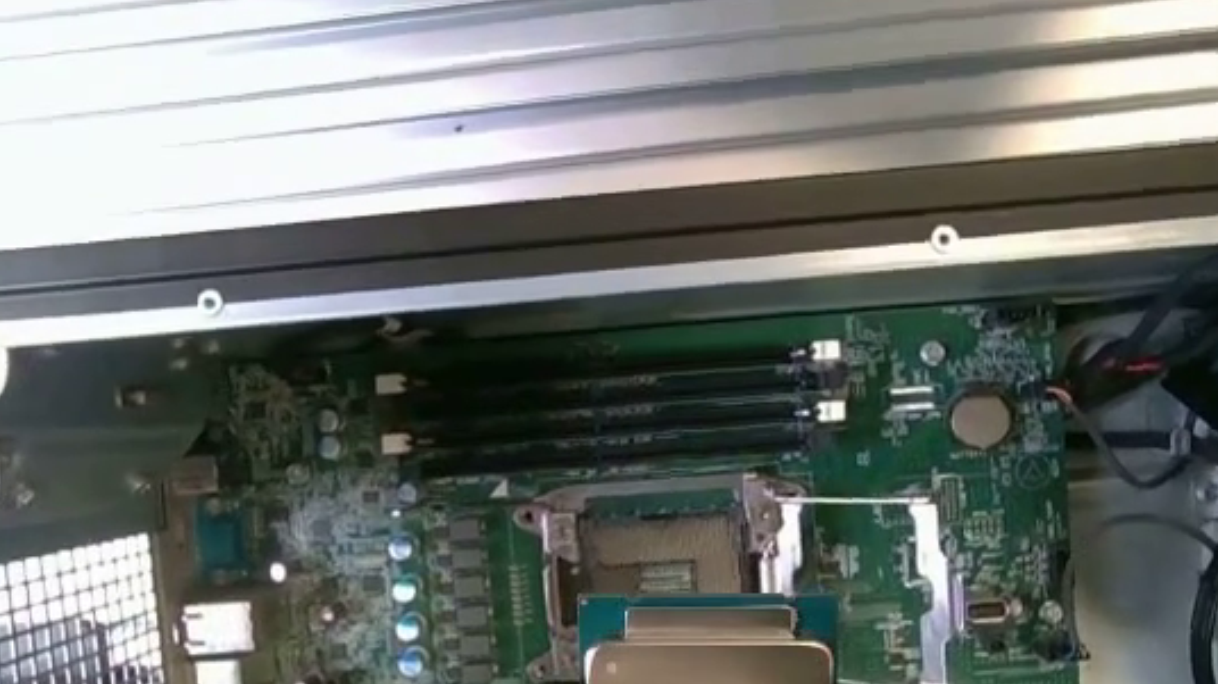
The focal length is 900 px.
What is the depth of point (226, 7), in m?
0.341
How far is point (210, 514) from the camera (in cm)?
31.5
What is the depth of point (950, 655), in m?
0.314
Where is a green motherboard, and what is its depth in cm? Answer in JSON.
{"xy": [430, 491], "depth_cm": 31.9}
